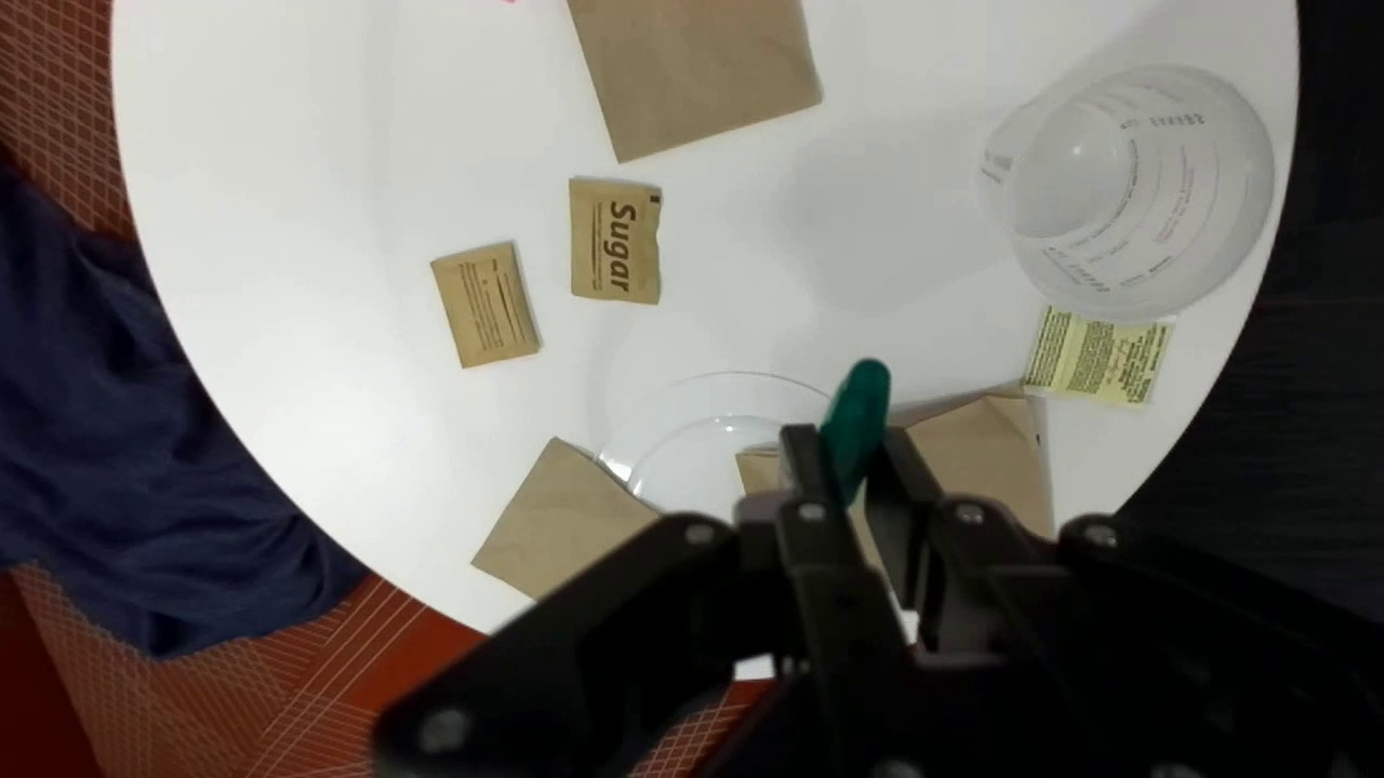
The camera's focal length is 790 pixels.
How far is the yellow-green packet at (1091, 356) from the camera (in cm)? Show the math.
Physical size ≈ 6.5 cm
Edges: (1033, 348), (1159, 366)
Size in the image = √((1159 − 1033)² + (366 − 348)²) = 127 px
Distance = focal length × physical size / size in the image = 790 × 6.5 / 127 = 40.4 cm
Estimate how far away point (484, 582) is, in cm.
50.6
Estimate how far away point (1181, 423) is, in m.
0.432
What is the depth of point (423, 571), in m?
0.508
